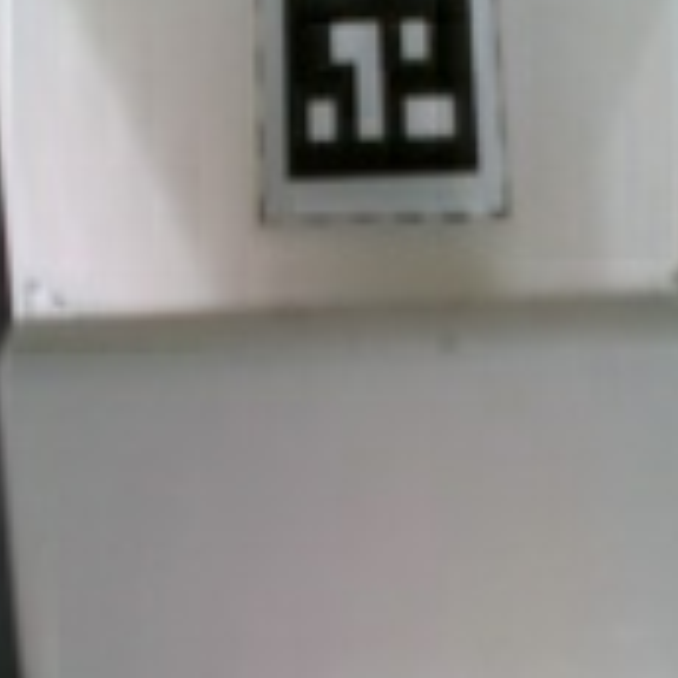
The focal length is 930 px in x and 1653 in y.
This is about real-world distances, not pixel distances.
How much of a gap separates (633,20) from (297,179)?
1.37 inches

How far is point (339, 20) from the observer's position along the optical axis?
89 millimetres

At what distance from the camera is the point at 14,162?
89 millimetres

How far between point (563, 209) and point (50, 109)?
0.049 metres

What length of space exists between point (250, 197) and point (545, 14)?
0.100 ft

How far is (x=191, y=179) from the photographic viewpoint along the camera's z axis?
0.088 metres

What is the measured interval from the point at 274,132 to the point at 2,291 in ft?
0.162

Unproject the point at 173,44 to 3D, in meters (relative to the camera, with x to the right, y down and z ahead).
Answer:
(-0.015, -0.015, 0.088)

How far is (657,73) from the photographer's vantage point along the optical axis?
9.3 cm

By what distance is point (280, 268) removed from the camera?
3.45 inches

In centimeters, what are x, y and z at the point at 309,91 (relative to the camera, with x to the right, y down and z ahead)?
(-0.3, -1.3, 8.8)

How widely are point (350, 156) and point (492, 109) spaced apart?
0.014 m

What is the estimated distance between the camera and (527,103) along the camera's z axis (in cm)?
9.1

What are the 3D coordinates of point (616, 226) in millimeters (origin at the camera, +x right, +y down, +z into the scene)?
(28, -6, 93)

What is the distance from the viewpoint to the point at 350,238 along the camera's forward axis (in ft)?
0.288

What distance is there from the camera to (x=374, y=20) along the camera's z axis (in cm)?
8.9

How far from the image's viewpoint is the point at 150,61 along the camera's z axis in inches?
3.45
